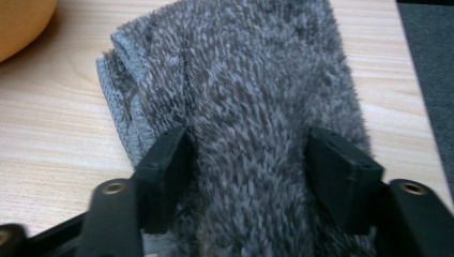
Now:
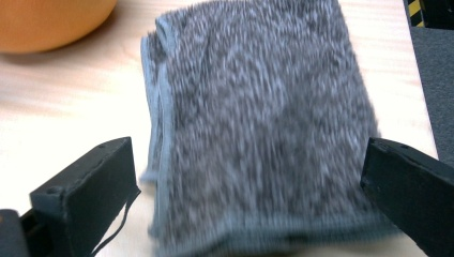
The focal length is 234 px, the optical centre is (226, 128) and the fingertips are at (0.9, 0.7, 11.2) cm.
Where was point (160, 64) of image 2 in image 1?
[128, 95]
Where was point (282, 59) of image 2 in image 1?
[278, 80]
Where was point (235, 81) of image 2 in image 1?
[221, 116]
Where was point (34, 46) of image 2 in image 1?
out of view
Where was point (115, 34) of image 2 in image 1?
[59, 47]
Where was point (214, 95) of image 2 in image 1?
[200, 139]
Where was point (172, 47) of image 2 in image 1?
[141, 73]
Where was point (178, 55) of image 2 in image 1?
[151, 84]
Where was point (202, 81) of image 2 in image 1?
[190, 115]
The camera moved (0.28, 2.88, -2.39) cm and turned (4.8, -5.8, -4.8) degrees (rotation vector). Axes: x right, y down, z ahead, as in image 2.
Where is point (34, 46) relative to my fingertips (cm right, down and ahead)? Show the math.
Same point in image 1: out of view, so can't triangulate
Estimated depth ≈ 16.8 cm
Right of the camera ≈ -13.9 cm
Down from the camera ≈ -6.0 cm
From the fingertips = (right, down, depth) - fingertips = (-13.9, -6.0, 16.8) - (0.9, 0.7, 11.2) = (-14.8, -6.7, 5.6) cm
Would the fingertips close on that exact spot? no
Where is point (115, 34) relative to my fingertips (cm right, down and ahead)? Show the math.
Same point in image 1: (59, 47)
Lens distortion: small
Without the rotation = (59, 47) rotated by (-4.8, 5.8, 4.8) degrees = (102, 61)
Shift in y = 61 - 34 = 27 px
Pixels from centre = 61 - 128 = -67 px
Depth = (focal length × move down - pixels from centre × move ahead) / shift = (234 × 2.88 - (-67) × (-2.39)) / 27 = (673.92 - 160.13) / 27 = 513.79 / 27 = 19.0 cm
Right of the camera ≈ -9.2 cm
Down from the camera ≈ -7.7 cm
From the fingertips = (right, down, depth) - fingertips = (-9.2, -7.7, 19.0) - (0.9, 0.7, 11.2) = (-10.1, -8.4, 7.8) cm
Would the fingertips close on that exact spot? no
